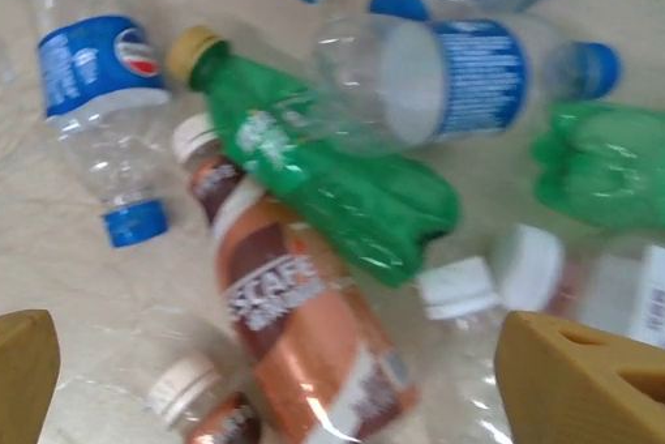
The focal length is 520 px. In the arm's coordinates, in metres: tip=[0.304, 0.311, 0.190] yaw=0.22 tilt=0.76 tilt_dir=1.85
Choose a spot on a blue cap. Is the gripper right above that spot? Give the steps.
Blue cap: pixel (138, 223)
Going straight down, the gripper lands at: (296, 319)
Gap right in the image ≈ -0.076 m
Gap up in the image ≈ 0.044 m
Image right, in the arm's axes = (cos(yaw), sin(yaw)) = (cos(0.22), sin(0.22)) = (0.976, 0.218)
Image up, in the arm's axes = (-sin(yaw), cos(yaw)) = (-0.218, 0.976)
Move = gap right * image right + gap up * image up = -0.076 * (0.976, 0.218) + 0.044 * (-0.218, 0.976) = (-0.084, 0.026) m
Goal = tip + move = (0.304, 0.311) + (-0.084, 0.026) = (0.220, 0.337) m
Distance to move = sqrt((-0.084)^2 + 0.026^2) = 0.088 m
Lined up (within 0.02 m)? 0.088 >= 0.02, so no
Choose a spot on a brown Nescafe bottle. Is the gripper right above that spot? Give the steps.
Brown Nescafe bottle: pixel (333, 378)
Going straight down, the gripper lands at: (296, 319)
Gap right in the image ≈ 0.015 m
Gap up in the image ≈ -0.021 m
Image right, in the arm's axes = (cos(yaw), sin(yaw)) = (cos(0.22), sin(0.22)) = (0.976, 0.218)
Image up, in the arm's axes = (-sin(yaw), cos(yaw)) = (-0.218, 0.976)
Move = gap right * image right + gap up * image up = 0.015 * (0.976, 0.218) + (-0.021) * (-0.218, 0.976) = (0.019, -0.017) m
Goal = tip + move = (0.304, 0.311) + (0.019, -0.017) = (0.323, 0.294) m
Distance to move = sqrt(0.019^2 + (-0.017)^2) = 0.025 m
Lined up (within 0.02 m)? 0.025 >= 0.02, so no
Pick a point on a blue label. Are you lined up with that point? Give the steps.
Blue label: pixel (101, 55)
Going straight down, the gripper lands at: (296, 319)
Gap right in the image ≈ -0.094 m
Gap up in the image ≈ 0.124 m
Image right, in the arm's axes = (cos(yaw), sin(yaw)) = (cos(0.22), sin(0.22)) = (0.976, 0.218)
Image up, in the arm's axes = (-sin(yaw), cos(yaw)) = (-0.218, 0.976)
Move = gap right * image right + gap up * image up = -0.094 * (0.976, 0.218) + 0.124 * (-0.218, 0.976) = (-0.119, 0.101) m
Goal = tip + move = (0.304, 0.311) + (-0.119, 0.101) = (0.185, 0.412) m
Distance to move = sqrt((-0.119)^2 + 0.101^2) = 0.156 m
Lined up (within 0.02 m)? 0.156 >= 0.02, so no
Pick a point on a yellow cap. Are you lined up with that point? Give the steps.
Yellow cap: pixel (196, 41)
Going straight down, the gripper lands at: (296, 319)
Gap right in the image ≈ -0.048 m
Gap up in the image ≈ 0.132 m
Image right, in the arm's axes = (cos(yaw), sin(yaw)) = (cos(0.22), sin(0.22)) = (0.976, 0.218)
Image up, in the arm's axes = (-sin(yaw), cos(yaw)) = (-0.218, 0.976)
Move = gap right * image right + gap up * image up = -0.048 * (0.976, 0.218) + 0.132 * (-0.218, 0.976) = (-0.076, 0.118) m
Goal = tip + move = (0.304, 0.311) + (-0.076, 0.118) = (0.228, 0.429) m
Distance to move = sqrt((-0.076)^2 + 0.118^2) = 0.140 m
Lined up (within 0.02 m)? 0.140 >= 0.02, so no
